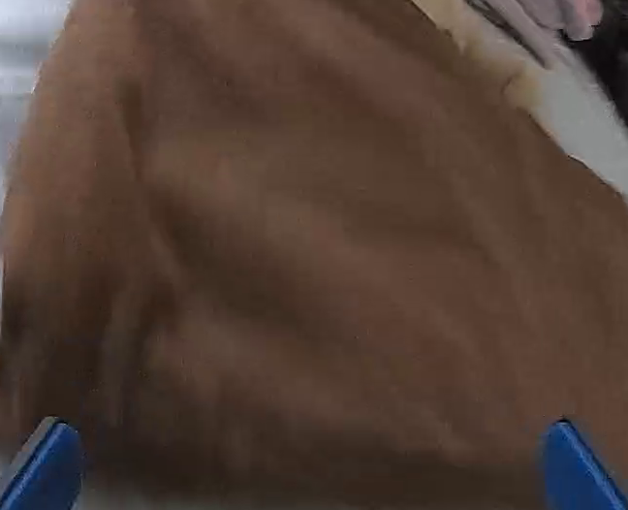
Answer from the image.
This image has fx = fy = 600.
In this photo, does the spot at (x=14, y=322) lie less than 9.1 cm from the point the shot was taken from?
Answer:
no
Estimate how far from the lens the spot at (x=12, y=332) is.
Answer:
15 cm
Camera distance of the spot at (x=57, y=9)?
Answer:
24 cm
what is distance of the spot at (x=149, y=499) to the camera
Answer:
18 cm
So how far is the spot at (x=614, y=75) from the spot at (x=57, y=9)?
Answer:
134 cm
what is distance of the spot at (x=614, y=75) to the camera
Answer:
125 cm
